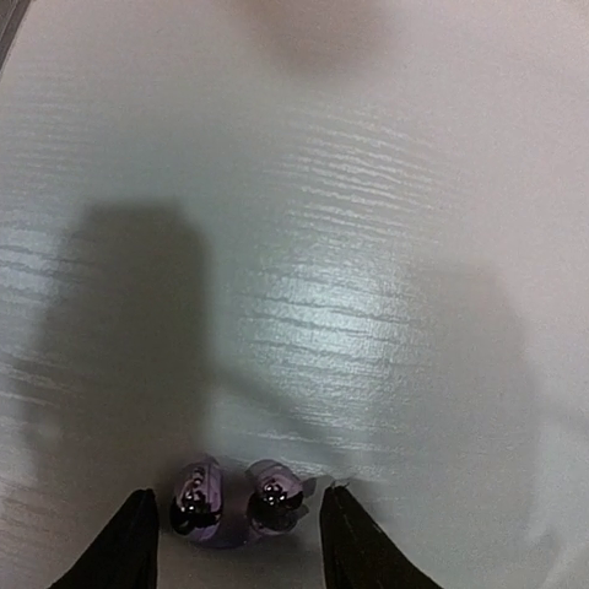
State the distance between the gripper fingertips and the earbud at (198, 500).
1.4 centimeters
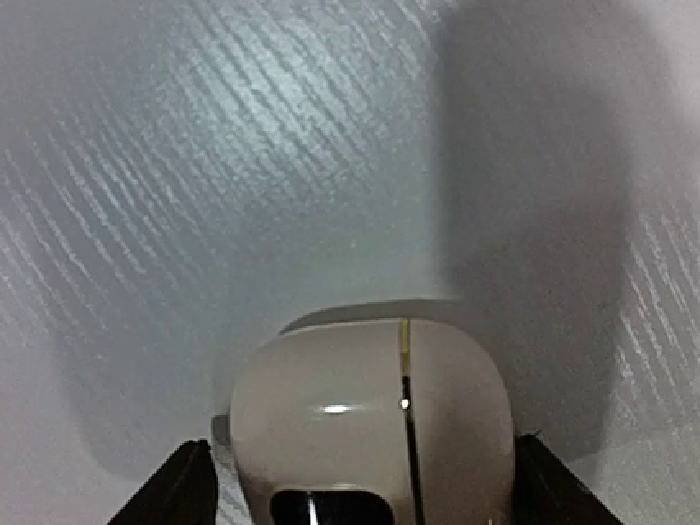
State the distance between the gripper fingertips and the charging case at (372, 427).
2.4 centimeters
